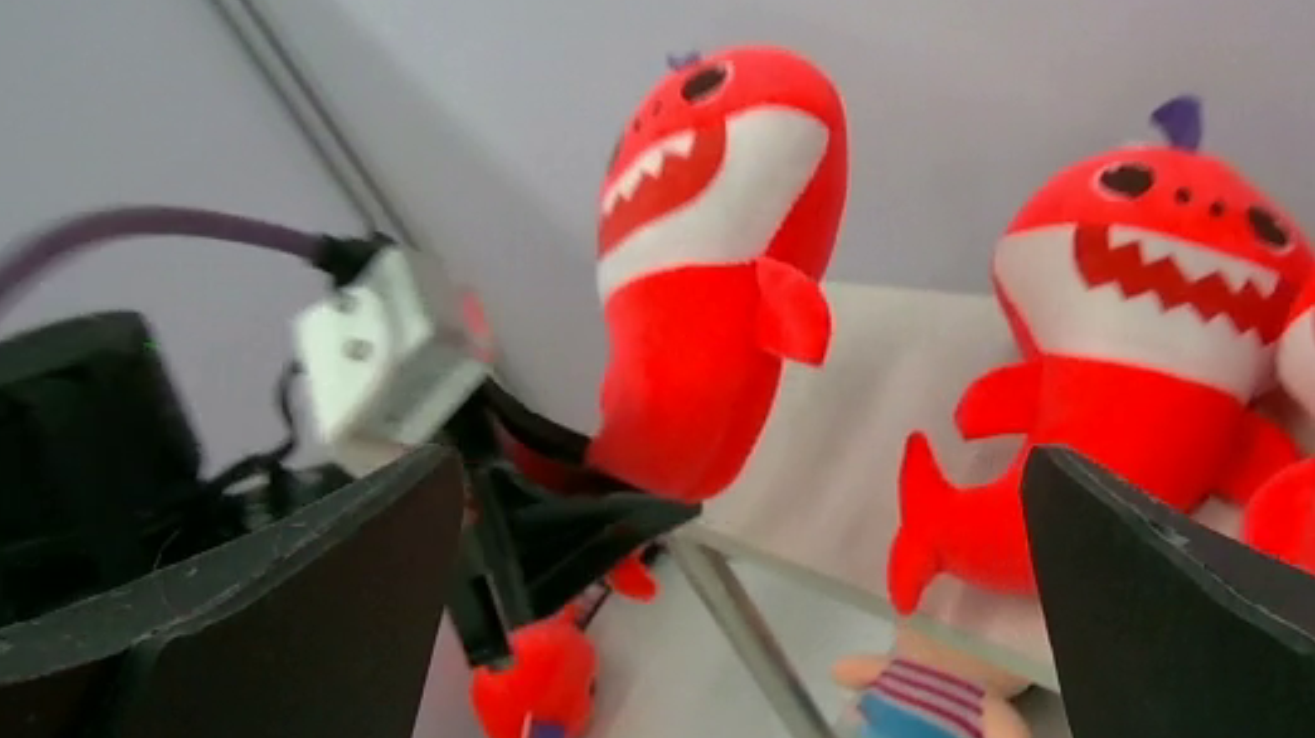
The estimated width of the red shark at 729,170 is 8.5 centimetres.
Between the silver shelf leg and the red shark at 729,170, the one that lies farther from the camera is the silver shelf leg.
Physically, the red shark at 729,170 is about 17.0 centimetres in length.
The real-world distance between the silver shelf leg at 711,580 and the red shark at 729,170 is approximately 31.3 centimetres.
